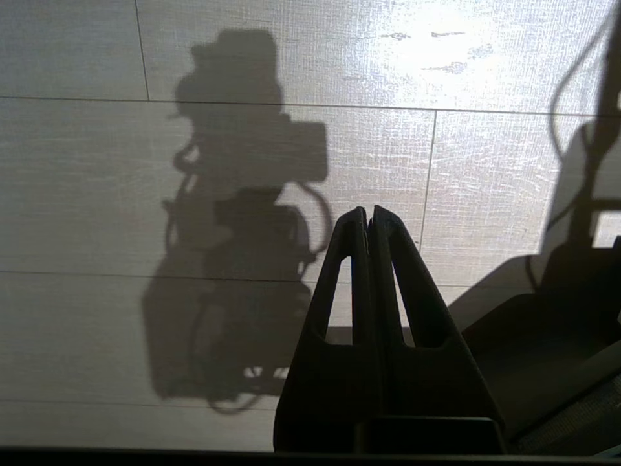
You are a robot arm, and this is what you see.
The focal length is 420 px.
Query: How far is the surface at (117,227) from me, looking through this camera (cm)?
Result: Looks like 47.8 centimetres.
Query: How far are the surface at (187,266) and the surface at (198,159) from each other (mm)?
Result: Roughly 126 millimetres in a straight line.
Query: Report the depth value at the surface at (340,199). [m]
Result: 0.448 metres or so.
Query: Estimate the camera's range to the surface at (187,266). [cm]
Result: Approximately 48.9 centimetres.
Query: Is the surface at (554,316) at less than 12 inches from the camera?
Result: No
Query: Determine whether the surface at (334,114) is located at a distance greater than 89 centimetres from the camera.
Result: No
